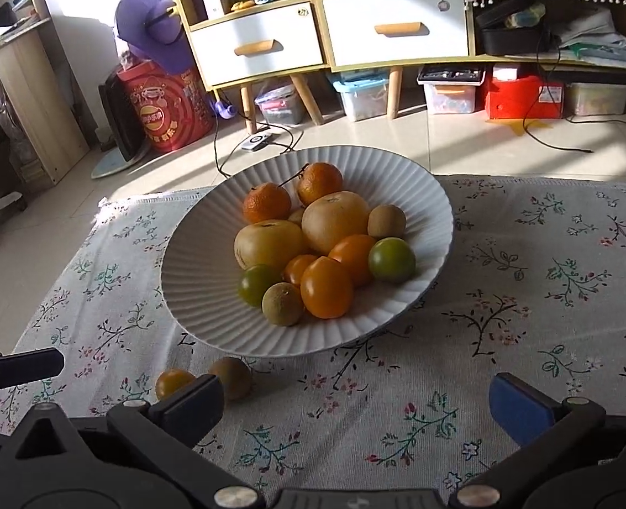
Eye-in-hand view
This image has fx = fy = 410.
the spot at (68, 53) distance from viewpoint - 136 centimetres.
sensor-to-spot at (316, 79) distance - 113 centimetres.
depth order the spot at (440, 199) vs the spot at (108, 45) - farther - The spot at (108, 45).
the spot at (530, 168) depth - 83 centimetres.
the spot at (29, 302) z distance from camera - 95 centimetres.
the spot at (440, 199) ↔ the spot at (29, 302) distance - 113 centimetres.
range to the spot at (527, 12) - 76 centimetres.
